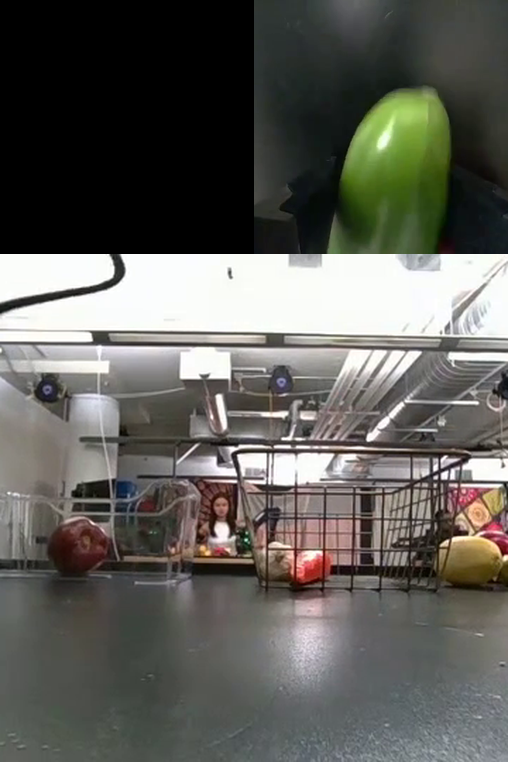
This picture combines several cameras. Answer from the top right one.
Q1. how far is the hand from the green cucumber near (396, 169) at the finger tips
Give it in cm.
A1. 3.2cm

